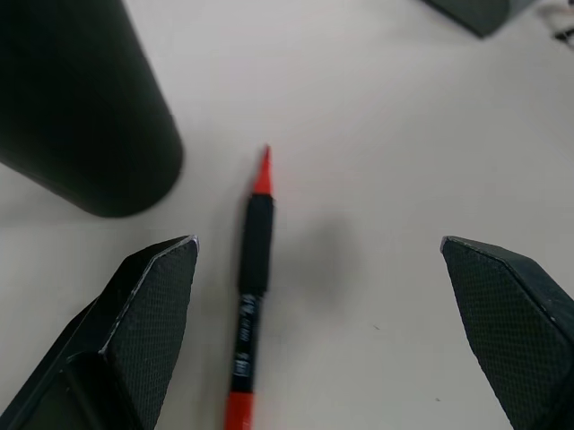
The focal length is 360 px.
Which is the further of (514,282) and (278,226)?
(278,226)

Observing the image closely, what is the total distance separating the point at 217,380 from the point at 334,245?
2.90 inches

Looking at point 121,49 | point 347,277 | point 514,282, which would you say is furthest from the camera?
point 347,277

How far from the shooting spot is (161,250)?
0.08 m

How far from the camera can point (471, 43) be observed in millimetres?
203

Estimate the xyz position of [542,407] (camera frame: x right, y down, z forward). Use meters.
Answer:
(0.045, 0.034, 0.062)

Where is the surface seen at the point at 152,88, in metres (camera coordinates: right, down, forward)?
(-0.052, -0.050, 0.137)

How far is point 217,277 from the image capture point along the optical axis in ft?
0.51

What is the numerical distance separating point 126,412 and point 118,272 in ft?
0.08

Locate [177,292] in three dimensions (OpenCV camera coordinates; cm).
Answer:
(-2.6, 1.8, 8.5)

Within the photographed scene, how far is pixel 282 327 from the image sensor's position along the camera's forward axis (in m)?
0.15

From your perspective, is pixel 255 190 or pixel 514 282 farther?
pixel 255 190

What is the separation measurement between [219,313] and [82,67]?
0.333 feet

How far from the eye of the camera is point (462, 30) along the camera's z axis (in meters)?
0.21

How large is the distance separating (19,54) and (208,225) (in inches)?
3.78

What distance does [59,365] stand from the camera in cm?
5.5

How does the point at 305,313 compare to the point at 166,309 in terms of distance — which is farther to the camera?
the point at 305,313

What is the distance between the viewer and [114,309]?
2.43 inches

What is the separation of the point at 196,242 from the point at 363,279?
7.6cm

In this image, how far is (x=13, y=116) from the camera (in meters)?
0.10

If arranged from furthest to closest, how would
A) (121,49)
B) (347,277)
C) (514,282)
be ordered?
(347,277) → (121,49) → (514,282)

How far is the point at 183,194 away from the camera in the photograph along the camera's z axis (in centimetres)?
17.1
